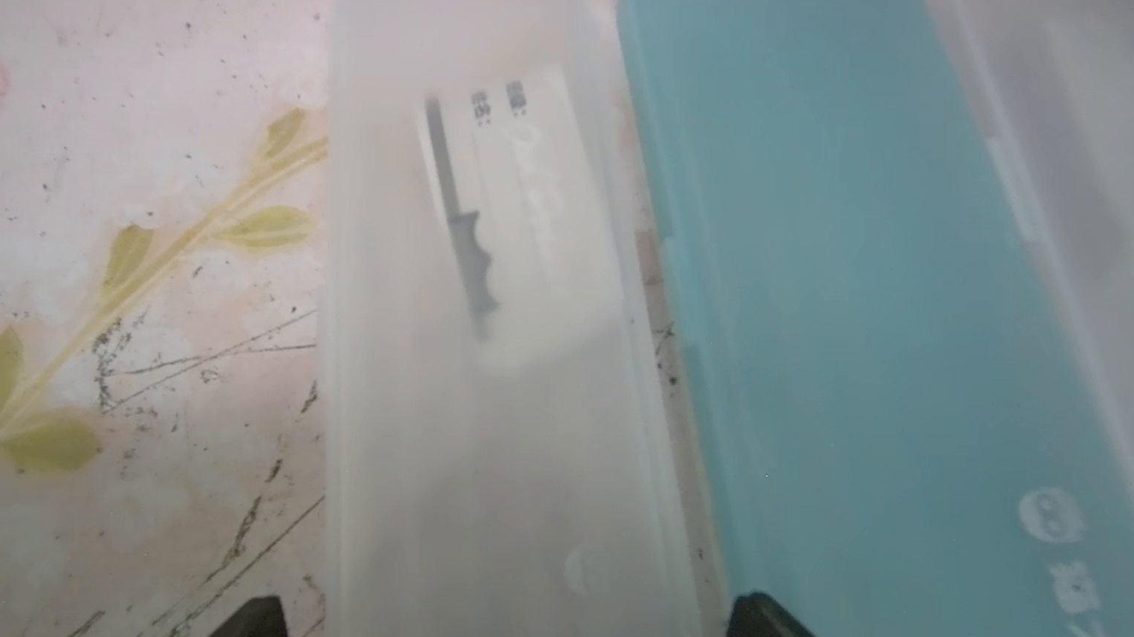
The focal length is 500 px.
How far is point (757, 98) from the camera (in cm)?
12.7
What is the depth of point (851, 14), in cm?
13.1
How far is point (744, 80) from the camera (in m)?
0.129
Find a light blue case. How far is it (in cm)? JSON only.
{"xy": [924, 507], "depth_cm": 9.9}
